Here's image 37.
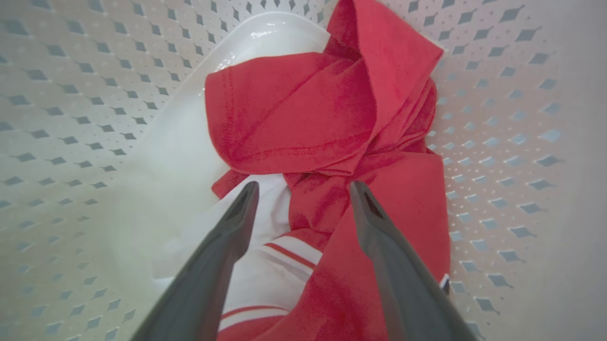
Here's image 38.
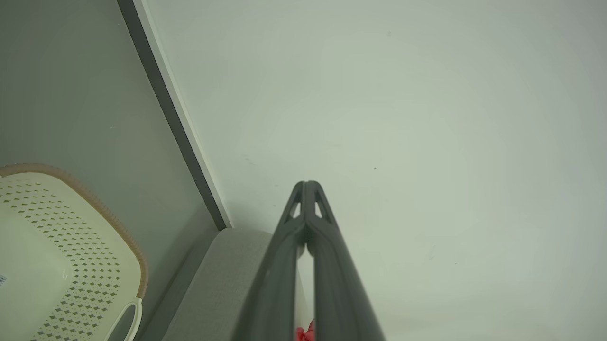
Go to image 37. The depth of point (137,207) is 18 centimeters.
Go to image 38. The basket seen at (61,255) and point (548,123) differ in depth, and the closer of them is the basket seen at (61,255).
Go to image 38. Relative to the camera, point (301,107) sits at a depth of 60 centimeters.
